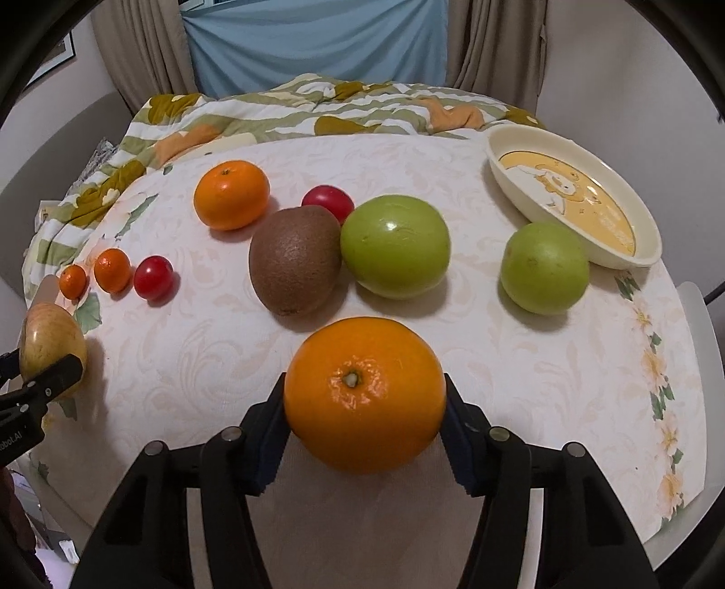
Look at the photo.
Input: Check whether the distance from the camera to point (x=280, y=484) is below 20 cm.
A: Yes B: No
Output: A
Input: Which is farther away in this picture, point (x=410, y=416) or point (x=134, y=234)?
A: point (x=410, y=416) B: point (x=134, y=234)
Output: B
Input: Camera-wise, point (x=590, y=224) or point (x=310, y=132), which is closer?
A: point (x=310, y=132) B: point (x=590, y=224)
Output: B
Input: At what distance from the camera does point (x=184, y=219) appear?
A: 20 cm B: 11 cm
Output: A
Input: Could you estimate how far point (x=185, y=150) is from the camera?
A: 115 cm B: 63 cm
Output: B
Input: How far would I have to move to get from point (x=184, y=219) to point (x=134, y=234) in a straight line?
A: 7 cm B: 4 cm
Output: A
